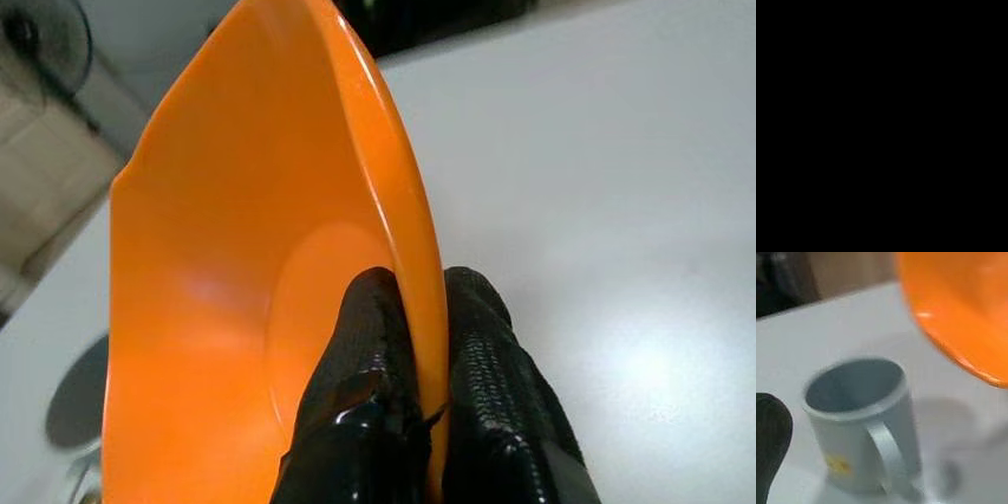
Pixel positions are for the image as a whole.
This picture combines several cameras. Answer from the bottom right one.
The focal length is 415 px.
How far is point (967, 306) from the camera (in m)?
0.310
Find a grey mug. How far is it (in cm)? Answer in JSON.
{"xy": [854, 421], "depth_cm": 26.9}
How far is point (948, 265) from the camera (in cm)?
31.5
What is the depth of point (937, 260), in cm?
31.3
